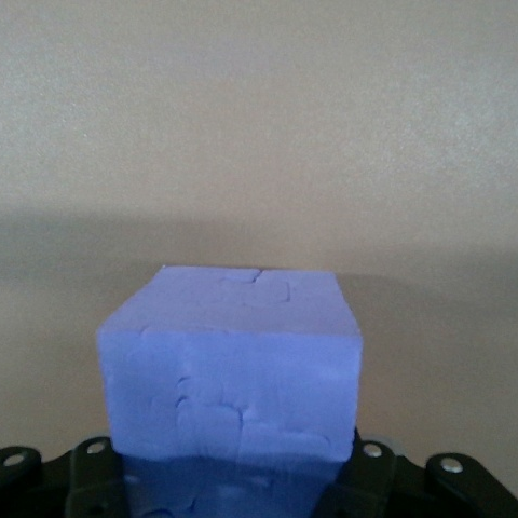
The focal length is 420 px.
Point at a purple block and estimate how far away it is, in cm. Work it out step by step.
Position in the image: (231, 364)
Endpoints: (100, 362), (358, 371)
Size in pixels = √((358 − 100)² + (371 − 362)²) = 258 px
Real size ≈ 6.6 cm
Depth = focal length × real size / size in pixels = 420 × 6.6 / 258 = 10.7 cm
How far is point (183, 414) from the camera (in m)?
0.111
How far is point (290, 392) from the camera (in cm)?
10.9
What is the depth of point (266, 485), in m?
0.117
